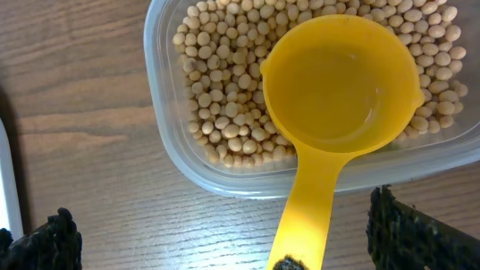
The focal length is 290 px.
(1) Left or right: which way must the jaws travel to line up with the yellow scoop at (337, 101)?
Solution: right
(2) If I'm looking through this camera, how far away is the yellow scoop at (337, 101)? (Unit: inches) No need to be exact. Number only.
Solution: 6
